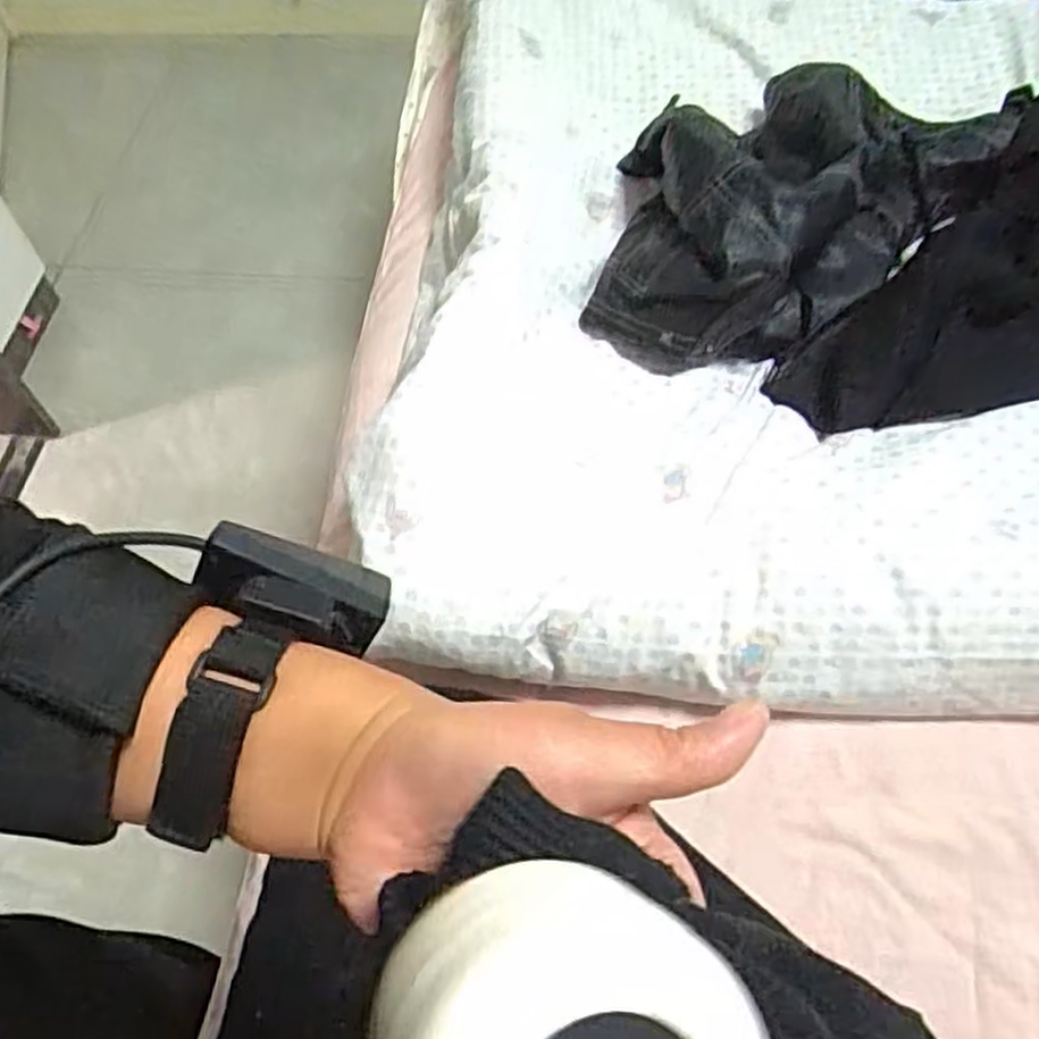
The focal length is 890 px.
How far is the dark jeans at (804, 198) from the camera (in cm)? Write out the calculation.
Opposite edges: (581, 326), (1030, 89)
True span ~ 42.6 cm
Span in pixels = sqrt((1030 - 581)**2 + (326 - 89)**2) = 508 px
Distance = focal length * true span / span in pixels = 890 * 42.6 / 508 = 74.6 cm
